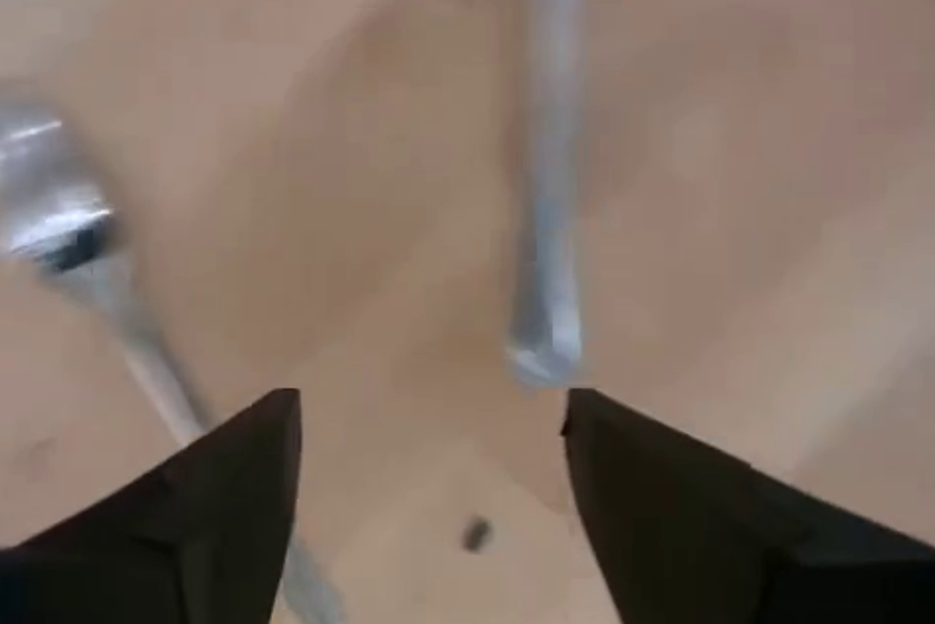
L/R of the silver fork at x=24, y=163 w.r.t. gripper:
left
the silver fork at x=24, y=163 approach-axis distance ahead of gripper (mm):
59
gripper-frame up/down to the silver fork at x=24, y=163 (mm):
up 36
